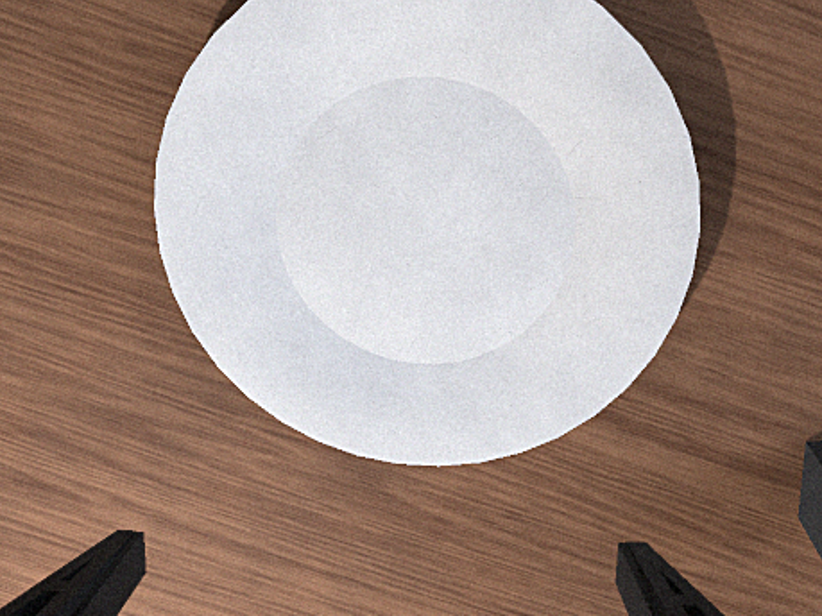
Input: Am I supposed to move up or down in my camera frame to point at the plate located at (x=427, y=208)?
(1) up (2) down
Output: (1)
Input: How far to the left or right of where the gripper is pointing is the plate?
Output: Right by 7 mm
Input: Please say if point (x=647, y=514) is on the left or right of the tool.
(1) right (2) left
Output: (1)
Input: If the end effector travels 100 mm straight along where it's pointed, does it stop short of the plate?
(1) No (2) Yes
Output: (2)
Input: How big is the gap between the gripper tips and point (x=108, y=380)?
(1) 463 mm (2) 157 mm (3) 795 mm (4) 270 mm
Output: (4)
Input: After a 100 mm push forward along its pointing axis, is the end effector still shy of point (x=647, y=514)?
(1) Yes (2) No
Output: (1)
